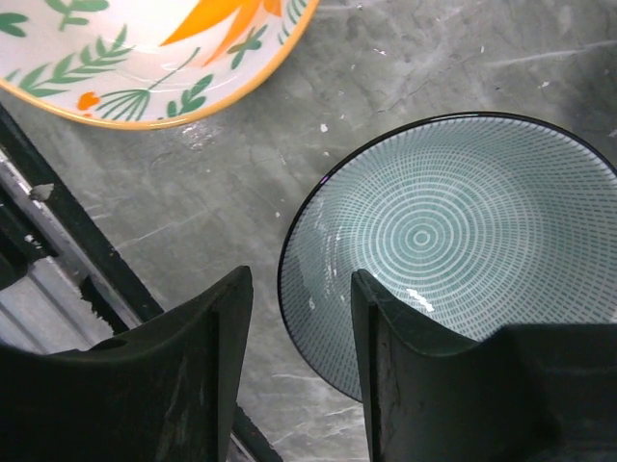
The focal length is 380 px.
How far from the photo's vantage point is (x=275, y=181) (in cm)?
17.0

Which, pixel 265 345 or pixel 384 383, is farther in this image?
pixel 265 345

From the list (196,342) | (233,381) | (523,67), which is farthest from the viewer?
(523,67)

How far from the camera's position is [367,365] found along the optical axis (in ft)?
0.36

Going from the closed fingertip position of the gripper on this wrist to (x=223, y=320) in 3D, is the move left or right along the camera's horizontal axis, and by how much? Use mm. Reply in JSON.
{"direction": "left", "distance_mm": 22}

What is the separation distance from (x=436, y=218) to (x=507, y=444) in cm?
12.9

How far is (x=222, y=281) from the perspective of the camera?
12.6 cm

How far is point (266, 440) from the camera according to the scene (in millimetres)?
239

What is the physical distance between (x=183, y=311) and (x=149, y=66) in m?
0.08

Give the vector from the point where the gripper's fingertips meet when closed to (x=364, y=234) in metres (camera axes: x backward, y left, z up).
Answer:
(-0.014, -0.024, 0.014)

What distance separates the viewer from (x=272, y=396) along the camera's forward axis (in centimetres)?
22.2

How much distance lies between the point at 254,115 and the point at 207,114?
2.12 inches

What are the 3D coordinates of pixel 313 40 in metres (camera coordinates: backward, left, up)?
(-0.147, 0.001, 0.073)

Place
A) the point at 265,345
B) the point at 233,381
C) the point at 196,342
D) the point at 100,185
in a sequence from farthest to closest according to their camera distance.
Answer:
1. the point at 265,345
2. the point at 100,185
3. the point at 233,381
4. the point at 196,342

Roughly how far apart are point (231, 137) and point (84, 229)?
3.63 inches

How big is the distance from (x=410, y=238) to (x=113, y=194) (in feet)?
0.45

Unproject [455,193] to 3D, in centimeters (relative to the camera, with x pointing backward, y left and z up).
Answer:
(-15.6, -5.8, 1.4)

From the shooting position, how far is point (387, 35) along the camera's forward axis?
0.475 ft

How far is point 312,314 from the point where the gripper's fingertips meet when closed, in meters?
0.02

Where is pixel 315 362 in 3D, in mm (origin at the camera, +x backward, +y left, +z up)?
(-135, 0, -48)

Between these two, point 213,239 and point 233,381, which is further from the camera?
point 213,239

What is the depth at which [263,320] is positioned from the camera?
0.20 m

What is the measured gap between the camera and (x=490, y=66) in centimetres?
14.8

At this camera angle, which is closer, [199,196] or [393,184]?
[393,184]

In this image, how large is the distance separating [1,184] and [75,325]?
81 mm

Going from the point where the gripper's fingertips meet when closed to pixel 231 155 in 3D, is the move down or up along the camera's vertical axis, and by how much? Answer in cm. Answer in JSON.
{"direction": "up", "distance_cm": 4.9}

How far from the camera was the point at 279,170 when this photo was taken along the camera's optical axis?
0.17m
